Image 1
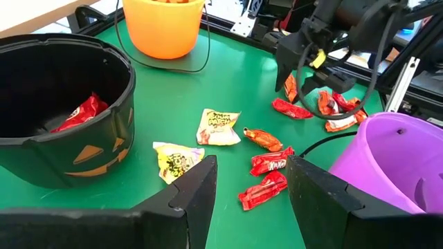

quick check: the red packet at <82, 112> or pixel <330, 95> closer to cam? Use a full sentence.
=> Between the red packet at <82, 112> and pixel <330, 95>, the lens is nearest to the red packet at <82, 112>.
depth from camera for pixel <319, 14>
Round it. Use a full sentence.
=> Seen from the camera, pixel <319, 14> lies at a depth of 35 cm.
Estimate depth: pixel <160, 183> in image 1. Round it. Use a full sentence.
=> The depth of pixel <160, 183> in image 1 is 32 cm.
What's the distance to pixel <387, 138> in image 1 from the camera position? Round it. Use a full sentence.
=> Pixel <387, 138> in image 1 appears at a camera distance of 34 cm.
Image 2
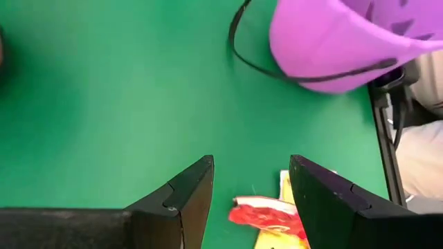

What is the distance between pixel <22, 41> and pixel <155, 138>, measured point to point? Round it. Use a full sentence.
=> Measured in 3D, the distance from pixel <22, 41> to pixel <155, 138> is 20 cm.
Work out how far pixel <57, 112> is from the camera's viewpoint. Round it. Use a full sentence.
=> Measured from the camera, pixel <57, 112> is 24 cm away.
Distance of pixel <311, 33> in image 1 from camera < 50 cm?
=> Yes
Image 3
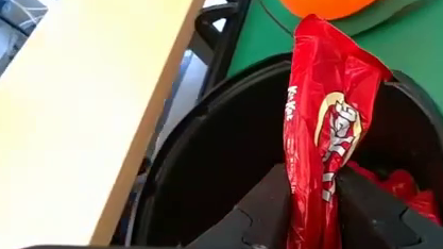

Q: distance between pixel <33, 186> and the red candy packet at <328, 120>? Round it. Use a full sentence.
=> The distance separating pixel <33, 186> and the red candy packet at <328, 120> is roughly 58 cm.
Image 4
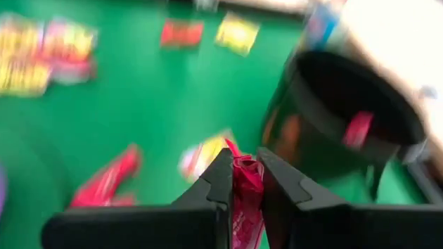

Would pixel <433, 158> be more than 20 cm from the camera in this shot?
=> Yes
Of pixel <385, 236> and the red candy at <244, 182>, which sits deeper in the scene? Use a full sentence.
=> Between pixel <385, 236> and the red candy at <244, 182>, the more distant from the lens is the red candy at <244, 182>.
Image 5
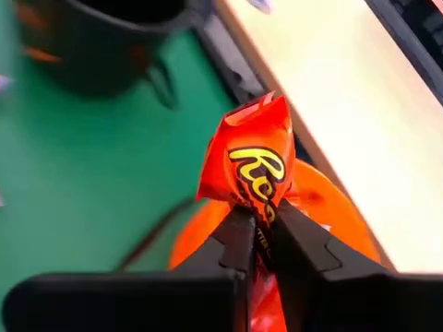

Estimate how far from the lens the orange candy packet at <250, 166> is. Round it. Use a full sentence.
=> The distance from the camera to the orange candy packet at <250, 166> is 10 cm.
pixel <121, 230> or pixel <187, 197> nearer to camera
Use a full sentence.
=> Out of pixel <121, 230> and pixel <187, 197>, closest to the camera is pixel <121, 230>.
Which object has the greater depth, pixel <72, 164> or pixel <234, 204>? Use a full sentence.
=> Between pixel <72, 164> and pixel <234, 204>, the one lying at greater depth is pixel <72, 164>.
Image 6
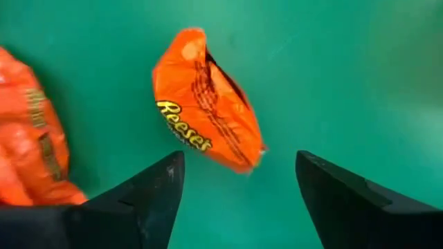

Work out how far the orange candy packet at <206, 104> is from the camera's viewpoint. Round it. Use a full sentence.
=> The orange candy packet at <206, 104> is at a depth of 10 cm.
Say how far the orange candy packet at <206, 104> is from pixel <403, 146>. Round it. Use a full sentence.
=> The orange candy packet at <206, 104> and pixel <403, 146> are 15 cm apart.
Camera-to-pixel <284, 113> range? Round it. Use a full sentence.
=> From where the picture was taken, pixel <284, 113> is about 13 cm away.
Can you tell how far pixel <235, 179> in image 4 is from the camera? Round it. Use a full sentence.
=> In camera coordinates, pixel <235, 179> in image 4 has a depth of 9 cm.
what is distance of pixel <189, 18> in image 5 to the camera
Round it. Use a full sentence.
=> Pixel <189, 18> in image 5 appears at a camera distance of 30 cm.
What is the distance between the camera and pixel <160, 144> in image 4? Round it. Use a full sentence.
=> The z-distance from the camera to pixel <160, 144> in image 4 is 31 cm.
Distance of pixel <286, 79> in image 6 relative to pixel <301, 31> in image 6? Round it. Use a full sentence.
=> Pixel <301, 31> in image 6 and pixel <286, 79> in image 6 sit about 3 cm from each other.
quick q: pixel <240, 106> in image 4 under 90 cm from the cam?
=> Yes
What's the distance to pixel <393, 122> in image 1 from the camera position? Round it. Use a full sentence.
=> As far as I can tell, pixel <393, 122> in image 1 is 32 cm from the camera.
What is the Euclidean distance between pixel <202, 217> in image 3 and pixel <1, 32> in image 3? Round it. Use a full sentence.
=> In the real scene, pixel <202, 217> in image 3 and pixel <1, 32> in image 3 are separated by 450 cm, point to point.
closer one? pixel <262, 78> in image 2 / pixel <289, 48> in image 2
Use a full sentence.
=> Of pixel <262, 78> in image 2 and pixel <289, 48> in image 2, the camera is closer to pixel <289, 48> in image 2.
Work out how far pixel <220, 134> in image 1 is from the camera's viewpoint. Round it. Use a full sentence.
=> Pixel <220, 134> in image 1 sits 38 cm from the camera.
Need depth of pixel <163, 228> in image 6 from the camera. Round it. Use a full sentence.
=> Pixel <163, 228> in image 6 is at a depth of 8 cm.
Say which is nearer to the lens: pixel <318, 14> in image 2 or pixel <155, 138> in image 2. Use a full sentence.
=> Between pixel <318, 14> in image 2 and pixel <155, 138> in image 2, the one that comes first in depth is pixel <318, 14> in image 2.
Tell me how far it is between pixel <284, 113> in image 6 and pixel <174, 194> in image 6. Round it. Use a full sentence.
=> Pixel <284, 113> in image 6 and pixel <174, 194> in image 6 sit about 8 cm from each other.
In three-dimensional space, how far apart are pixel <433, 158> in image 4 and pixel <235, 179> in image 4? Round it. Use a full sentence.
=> Measured point to point, pixel <433, 158> in image 4 and pixel <235, 179> in image 4 are 52 cm apart.
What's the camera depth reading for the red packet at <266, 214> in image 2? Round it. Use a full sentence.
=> The z-distance from the camera to the red packet at <266, 214> in image 2 is 23 cm.
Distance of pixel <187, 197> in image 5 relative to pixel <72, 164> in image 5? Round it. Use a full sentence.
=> Pixel <72, 164> in image 5 and pixel <187, 197> in image 5 sit about 13 cm from each other.
